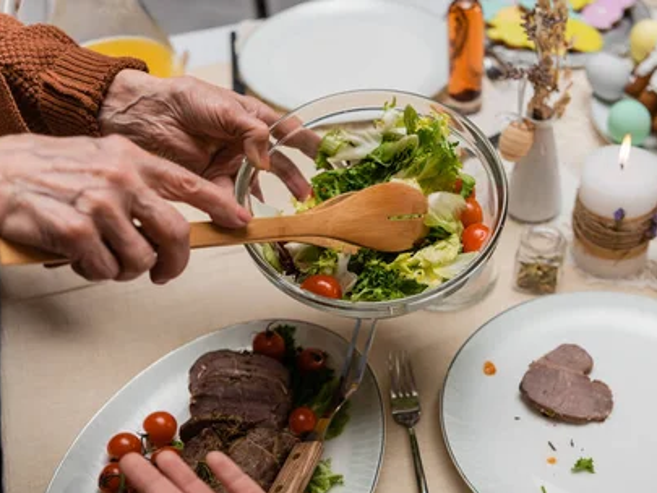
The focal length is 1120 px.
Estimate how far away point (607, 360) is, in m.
0.814
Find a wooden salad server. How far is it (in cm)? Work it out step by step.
Pixel: (318, 222)
Edges: (0, 258), (425, 210)
Span in pixels = sqrt((425 - 0)**2 + (258 - 210)**2) = 428 px
Actual span ~ 28.7 cm
Depth = focal length * actual span / span in pixels = 1120 * 28.7 / 428 = 75.1 cm
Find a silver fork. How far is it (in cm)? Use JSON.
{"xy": [411, 420], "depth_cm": 78.3}
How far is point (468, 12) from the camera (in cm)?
96.3
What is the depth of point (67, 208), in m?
0.656
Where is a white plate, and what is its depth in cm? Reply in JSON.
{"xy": [649, 445], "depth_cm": 76.3}
